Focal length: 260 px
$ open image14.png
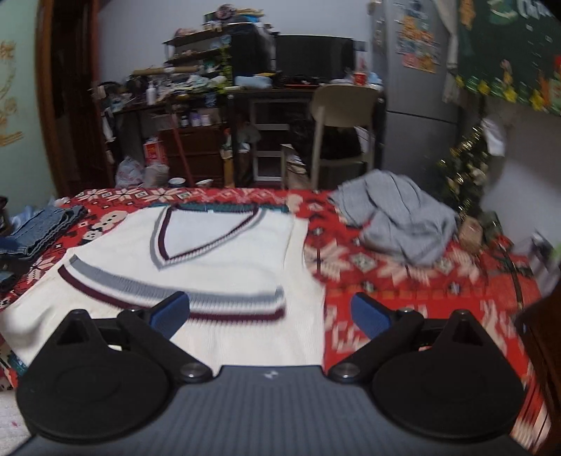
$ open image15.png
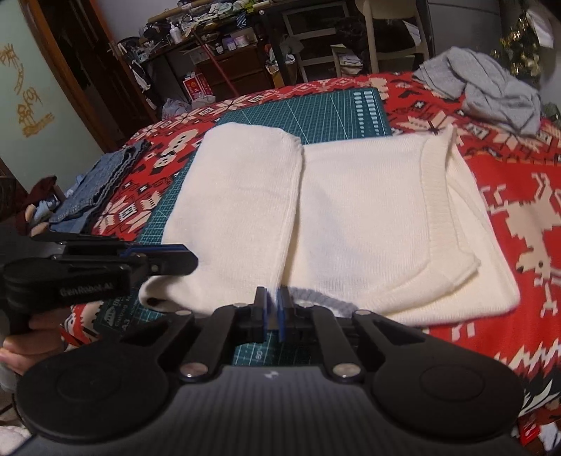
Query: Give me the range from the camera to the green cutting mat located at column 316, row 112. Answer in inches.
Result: 14.2
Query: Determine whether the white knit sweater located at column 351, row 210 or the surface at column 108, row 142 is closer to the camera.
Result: white knit sweater located at column 351, row 210
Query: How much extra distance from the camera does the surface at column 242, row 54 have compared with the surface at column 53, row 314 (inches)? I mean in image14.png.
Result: 45.0
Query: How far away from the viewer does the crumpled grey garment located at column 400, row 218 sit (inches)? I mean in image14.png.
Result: 15.5
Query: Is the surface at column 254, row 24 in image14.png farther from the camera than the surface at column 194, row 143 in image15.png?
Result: Yes.
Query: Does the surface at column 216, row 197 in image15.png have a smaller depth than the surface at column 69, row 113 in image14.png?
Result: Yes.
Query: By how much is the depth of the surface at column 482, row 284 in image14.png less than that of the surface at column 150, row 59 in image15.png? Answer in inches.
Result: 54.5
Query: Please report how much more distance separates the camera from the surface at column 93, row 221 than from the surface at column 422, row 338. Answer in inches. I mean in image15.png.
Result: 11.8
